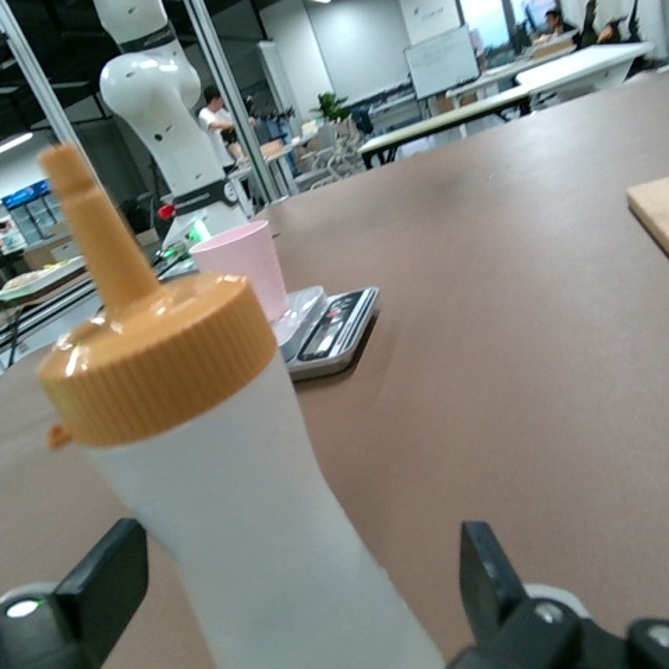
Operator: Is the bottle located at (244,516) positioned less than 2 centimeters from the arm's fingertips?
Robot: No.
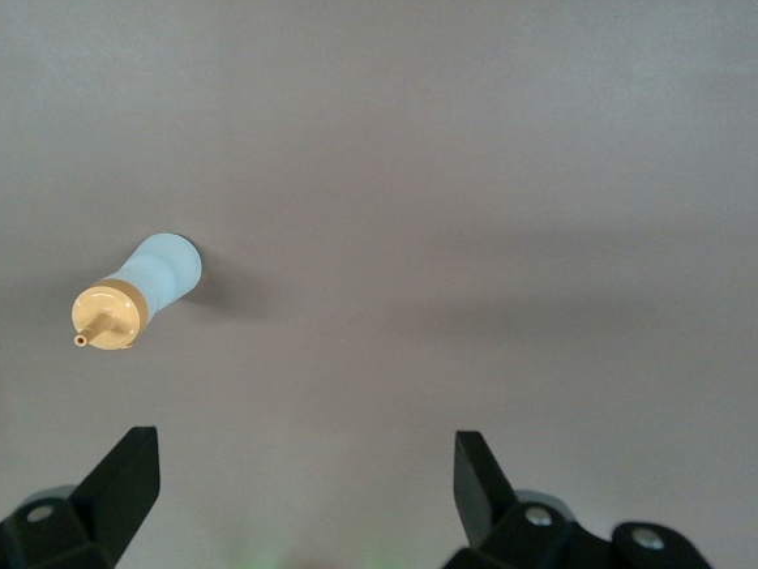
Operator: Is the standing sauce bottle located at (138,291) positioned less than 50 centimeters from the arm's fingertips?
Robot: Yes.
